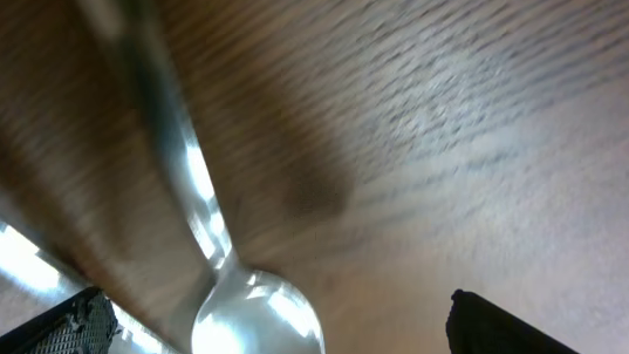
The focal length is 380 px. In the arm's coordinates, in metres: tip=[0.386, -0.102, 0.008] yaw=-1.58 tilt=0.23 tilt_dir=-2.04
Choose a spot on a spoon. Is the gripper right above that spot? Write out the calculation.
Spoon: pixel (255, 341)
Spot straight below the gripper: (265, 261)
Offset right in the image ~ -0.004 m
Offset up in the image ~ -0.034 m
Image right, in the arm's axes = (cos(yaw), sin(yaw)) = (cos(-1.58), sin(-1.58)) = (-0.009, -1.000)
Image up, in the arm's axes = (-sin(yaw), cos(yaw)) = (1.000, -0.009)
Move = offset right * image right + offset up * image up = -0.004 * (-0.009, -1.000) + (-0.034) * (1.000, -0.009) = (-0.034, 0.004) m
New position = tip + move = (0.386, -0.102) + (-0.034, 0.004) = (0.352, -0.098) m
Length of the move = sqrt((-0.034)**2 + 0.004**2) = 0.034 m
Lined up (within 0.02 m)? 0.034 >= 0.02, so no
